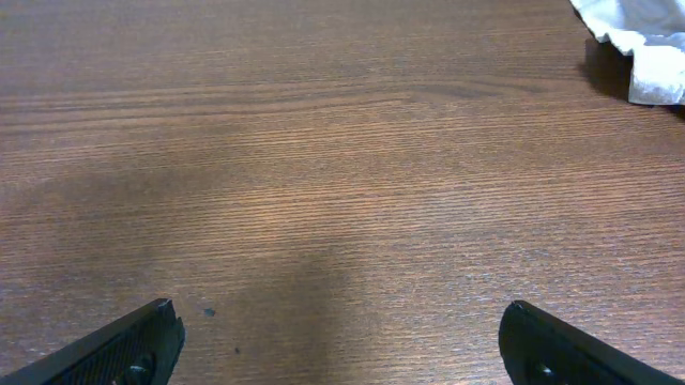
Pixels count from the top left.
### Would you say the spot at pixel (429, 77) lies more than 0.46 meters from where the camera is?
no

